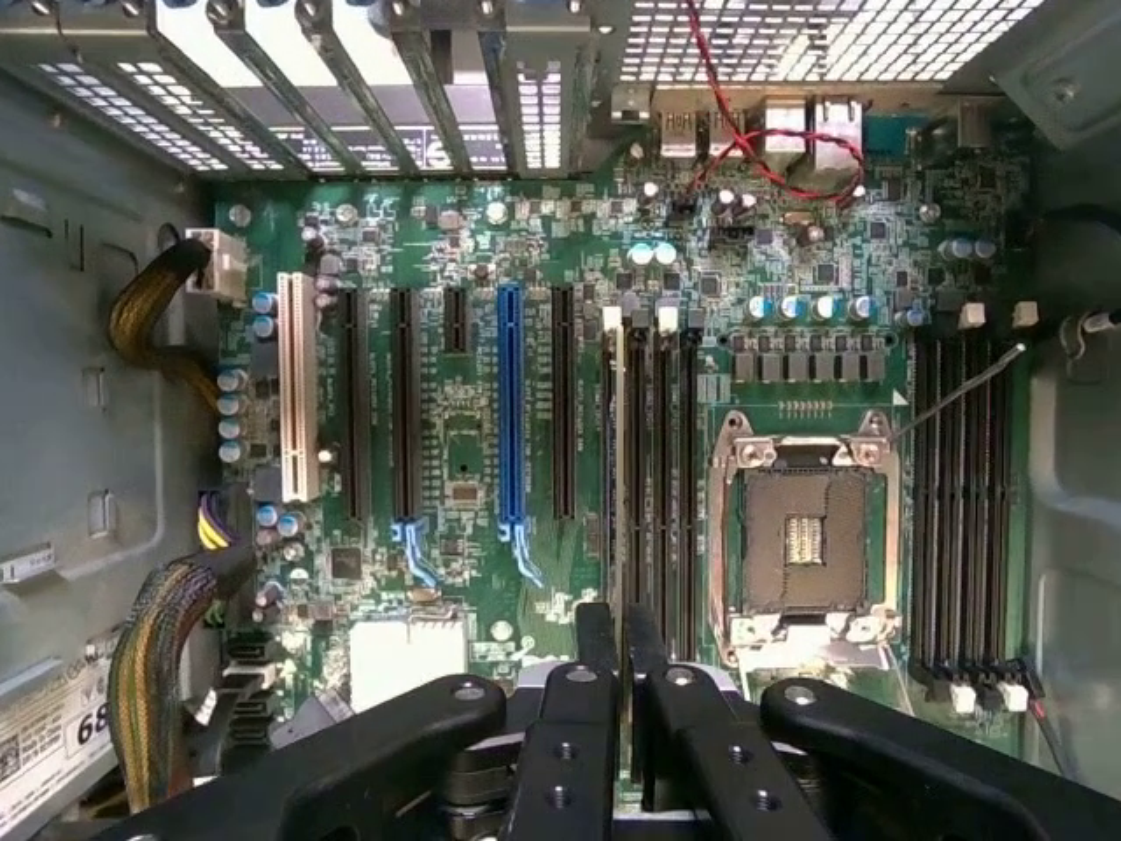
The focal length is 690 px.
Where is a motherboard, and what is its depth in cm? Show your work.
Pixel: (515, 402)
Edges: (221, 421), (1023, 435)
Size in the image = √((1023 - 221)² + (435 - 421)²) = 802 px
Actual size ≈ 31.5 cm
Depth = focal length · actual size / size in the image = 690 · 31.5 / 802 = 27.1 cm
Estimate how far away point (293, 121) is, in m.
0.212
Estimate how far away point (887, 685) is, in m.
0.277
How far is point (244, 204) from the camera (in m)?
0.264
